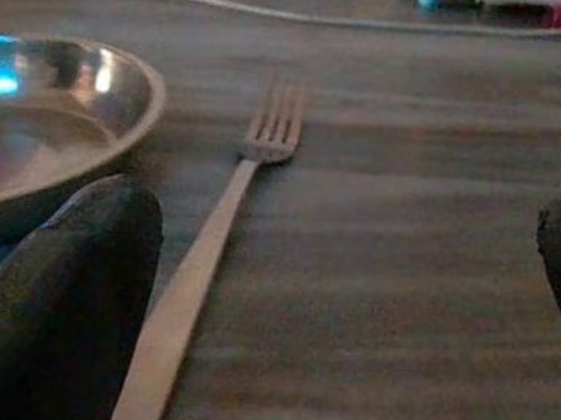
Depth check: is the spot at pixel column 462, row 91 in front of the spot at pixel column 343, row 236 from the camera's point of view?

no

Find the real distance, not the image one, between the spot at pixel column 168, row 180 and the spot at pixel column 462, row 91. Use millimeters. Just the number.

168

What's the distance to the spot at pixel column 213, row 133 from the camera position in millimeters? Just the number.

252

Depth to the spot at pixel column 168, row 180, please. Use millimeters. Just the number.

222

